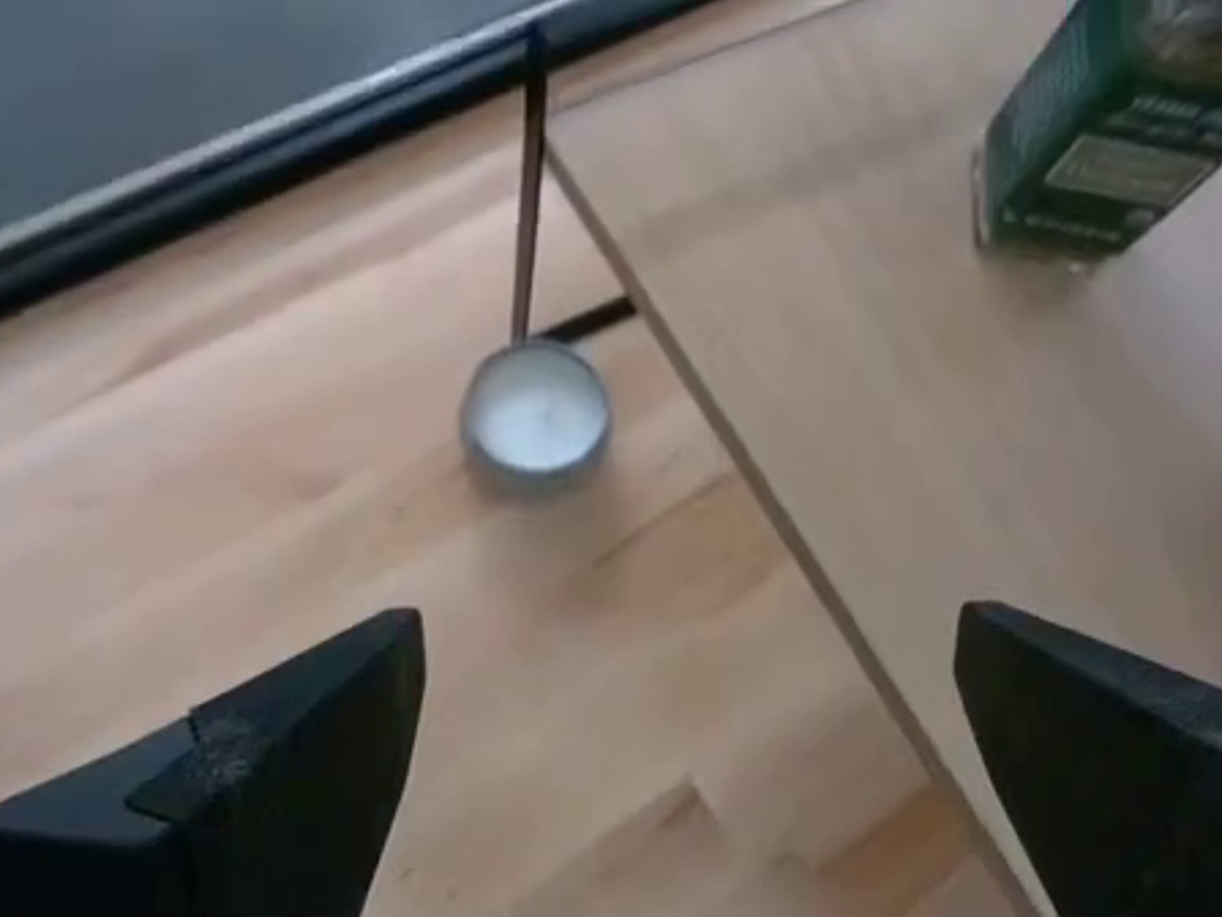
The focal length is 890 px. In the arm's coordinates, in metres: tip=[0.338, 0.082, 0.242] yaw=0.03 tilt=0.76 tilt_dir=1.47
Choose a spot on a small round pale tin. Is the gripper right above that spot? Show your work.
Small round pale tin: at (533, 418)
Where the gripper would land: (550, 795)
Error right in the picture ≈ -0.012 m
Error up in the picture ≈ 0.141 m
Picture right, in the arm's axes = (cos(yaw), sin(yaw)) = (cos(0.03), sin(0.03)) = (1.000, 0.030)
Picture up, in the arm's axes = (-sin(yaw), cos(yaw)) = (-0.030, 1.000)
Move = error right × picture right + error up × picture up = -0.012 × (1.000, 0.030) + 0.141 × (-0.030, 1.000) = (-0.016, 0.141) m
Target = tip + move = (0.338, 0.082) + (-0.016, 0.141) = (0.322, 0.223) m
Length of the move = √((-0.016)² + 0.141²) = 0.142 m
Lined up (within 0.02 m)? 0.142 ≥ 0.02, so no
